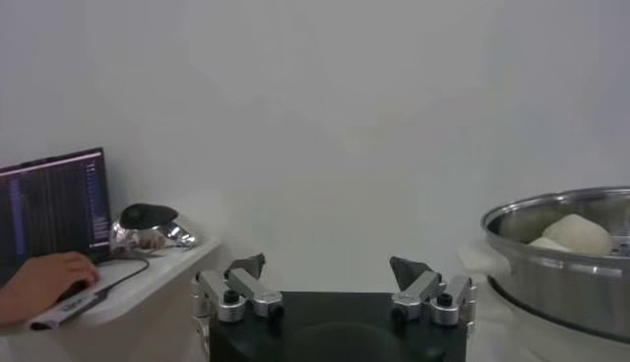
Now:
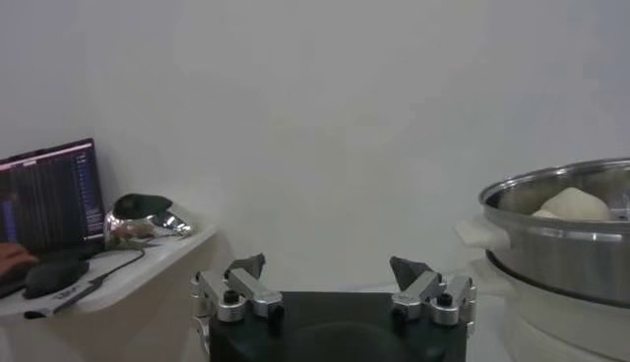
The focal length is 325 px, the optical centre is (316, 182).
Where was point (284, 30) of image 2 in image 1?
[293, 49]
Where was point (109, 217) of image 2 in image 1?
[116, 226]
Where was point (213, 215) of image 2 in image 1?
[217, 227]
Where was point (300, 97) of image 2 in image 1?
[307, 114]
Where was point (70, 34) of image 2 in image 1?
[85, 47]
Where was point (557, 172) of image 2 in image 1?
[559, 198]
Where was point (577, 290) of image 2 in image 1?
[577, 322]
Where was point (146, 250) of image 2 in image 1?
[150, 261]
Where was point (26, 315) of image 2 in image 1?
[32, 326]
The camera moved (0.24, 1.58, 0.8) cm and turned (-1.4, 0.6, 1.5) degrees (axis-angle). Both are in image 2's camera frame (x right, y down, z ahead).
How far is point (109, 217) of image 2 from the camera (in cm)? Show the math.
Match in image 1: (116, 226)
Lens distortion: small
With the camera's turn undone = (116, 226) rotated by (1.4, -0.6, -1.5) degrees = (113, 223)
Parallax in y = 223 − 217 = 6 px, too small to triangulate
Depth ≈ 66.9 cm
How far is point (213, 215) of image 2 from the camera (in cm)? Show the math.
Match in image 1: (217, 227)
Lens distortion: small
With the camera's turn undone = (217, 227) rotated by (1.4, -0.6, -1.5) degrees = (215, 222)
Parallax in y = 222 − 215 = 7 px, too small to triangulate
Depth ≈ 71.5 cm
